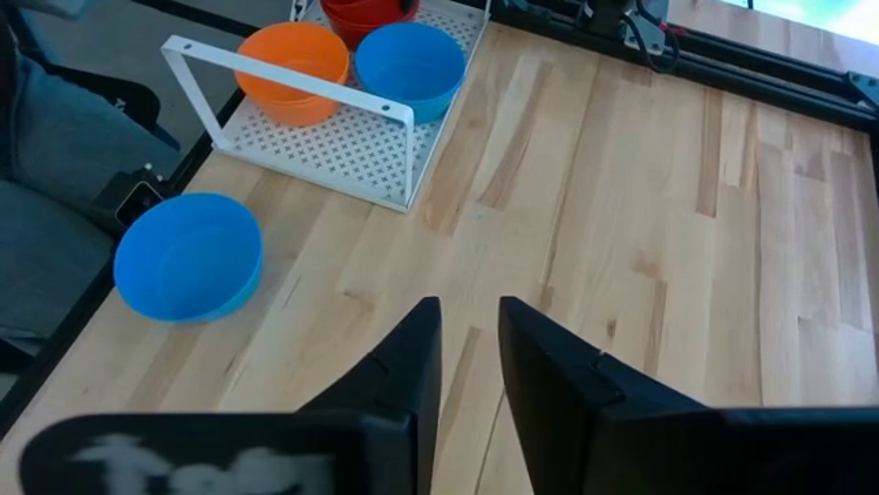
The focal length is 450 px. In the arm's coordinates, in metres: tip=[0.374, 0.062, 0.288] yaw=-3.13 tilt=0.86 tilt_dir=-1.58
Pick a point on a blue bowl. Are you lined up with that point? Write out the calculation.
Blue bowl: pixel (187, 263)
Spot straight below the gripper: (439, 438)
Error right in the picture ~ -0.236 m
Error up in the picture ~ 0.146 m
Picture right, in the arm's axes = (cos(yaw), sin(yaw)) = (cos(-3.13), sin(-3.13)) = (-1.000, -0.012)
Picture up, in the arm's axes = (-sin(yaw), cos(yaw)) = (0.012, -1.000)
Move = error right * picture right + error up * picture up = -0.236 * (-1.000, -0.012) + 0.146 * (0.012, -1.000) = (0.238, -0.143) m
Goal = tip + move = (0.374, 0.062) + (0.238, -0.143) = (0.612, -0.081) m
Length of the move = sqrt(0.238**2 + (-0.143)**2) = 0.278 m
Lined up (within 0.02 m)? 0.278 >= 0.02, so no
